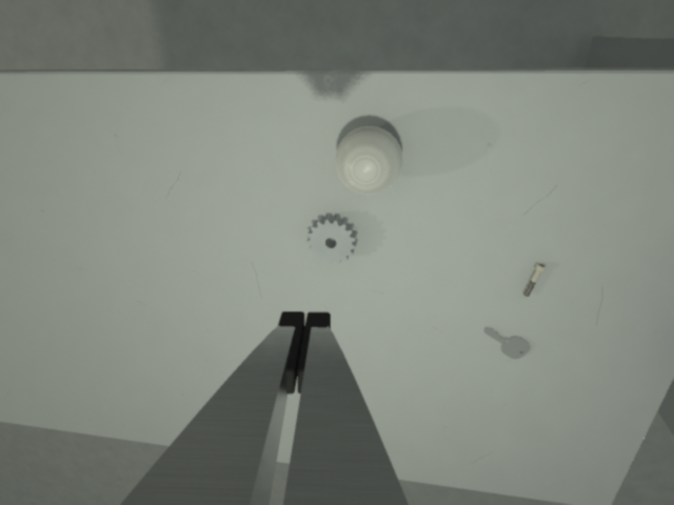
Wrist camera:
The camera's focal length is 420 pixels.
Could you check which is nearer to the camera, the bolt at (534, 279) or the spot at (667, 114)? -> spot at (667, 114)
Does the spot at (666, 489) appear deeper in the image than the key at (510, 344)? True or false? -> True.
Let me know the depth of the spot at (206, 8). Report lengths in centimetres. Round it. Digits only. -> 116
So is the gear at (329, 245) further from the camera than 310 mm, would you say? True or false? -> True.
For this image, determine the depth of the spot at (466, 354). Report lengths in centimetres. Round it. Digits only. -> 46
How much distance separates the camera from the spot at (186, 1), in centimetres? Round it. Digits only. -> 116
